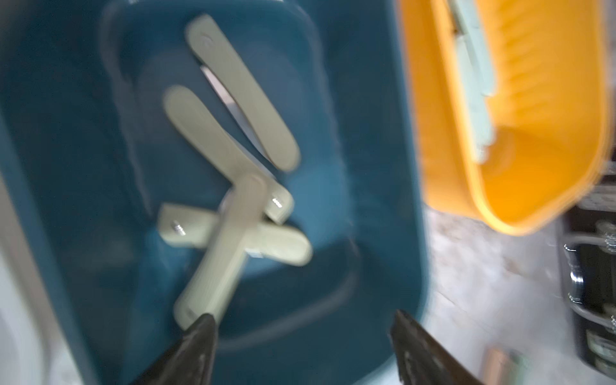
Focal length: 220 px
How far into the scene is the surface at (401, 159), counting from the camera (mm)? 115 millimetres
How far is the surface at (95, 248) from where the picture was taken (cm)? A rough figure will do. 10 centimetres
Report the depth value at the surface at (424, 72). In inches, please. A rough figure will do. 5 inches
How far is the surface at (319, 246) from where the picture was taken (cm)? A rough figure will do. 17 centimetres
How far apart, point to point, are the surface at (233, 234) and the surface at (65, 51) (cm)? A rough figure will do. 12 centimetres
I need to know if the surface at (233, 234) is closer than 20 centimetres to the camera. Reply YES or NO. YES
